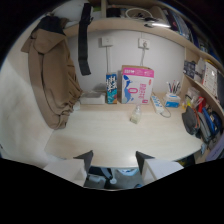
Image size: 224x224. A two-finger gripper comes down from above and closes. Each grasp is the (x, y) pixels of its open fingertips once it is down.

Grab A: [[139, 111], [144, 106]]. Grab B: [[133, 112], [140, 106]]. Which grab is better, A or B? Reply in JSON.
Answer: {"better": "B", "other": "slips"}

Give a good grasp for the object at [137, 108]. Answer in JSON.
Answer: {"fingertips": [[131, 108], [143, 109]]}

